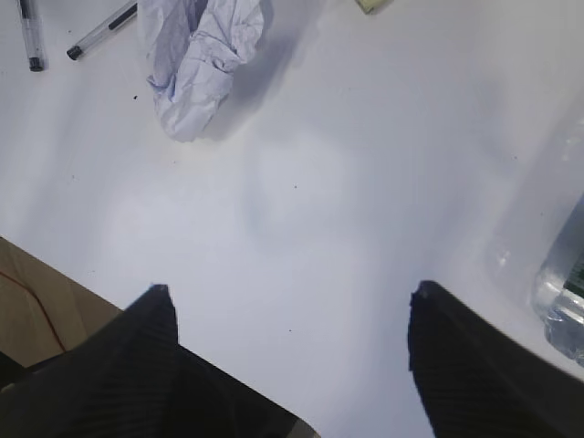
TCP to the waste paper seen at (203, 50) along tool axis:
181 millimeters.
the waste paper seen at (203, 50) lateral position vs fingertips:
Left: 47 millimeters.
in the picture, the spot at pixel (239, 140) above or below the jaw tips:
Above.
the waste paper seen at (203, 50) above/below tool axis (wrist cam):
Up: 45 millimeters.
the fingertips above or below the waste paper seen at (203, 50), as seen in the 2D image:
Below.
